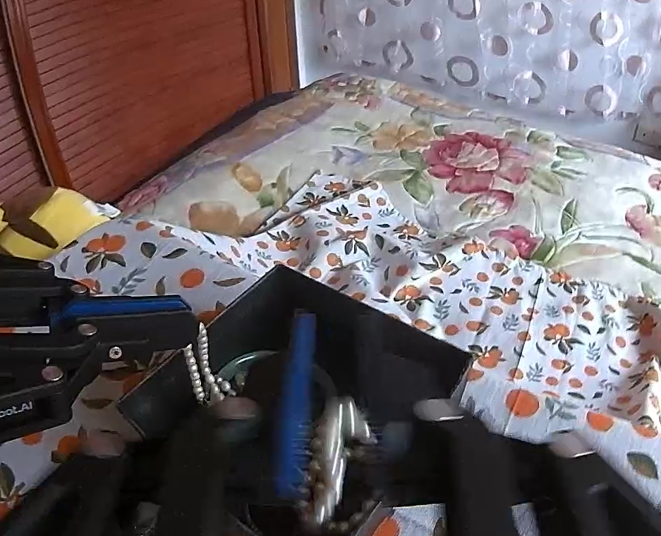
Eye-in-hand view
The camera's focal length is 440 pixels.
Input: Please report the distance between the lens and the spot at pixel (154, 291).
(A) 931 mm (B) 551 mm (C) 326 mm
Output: (C)
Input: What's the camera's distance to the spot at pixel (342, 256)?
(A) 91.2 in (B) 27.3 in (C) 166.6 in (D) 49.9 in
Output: (B)
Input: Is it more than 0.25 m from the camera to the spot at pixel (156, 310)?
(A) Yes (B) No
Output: (B)
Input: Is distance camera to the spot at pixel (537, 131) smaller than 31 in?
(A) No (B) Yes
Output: (A)
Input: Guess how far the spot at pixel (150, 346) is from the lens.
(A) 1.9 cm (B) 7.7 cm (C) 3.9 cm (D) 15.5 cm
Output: (D)
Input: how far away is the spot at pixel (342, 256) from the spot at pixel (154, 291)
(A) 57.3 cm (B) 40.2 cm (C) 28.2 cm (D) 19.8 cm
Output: (B)
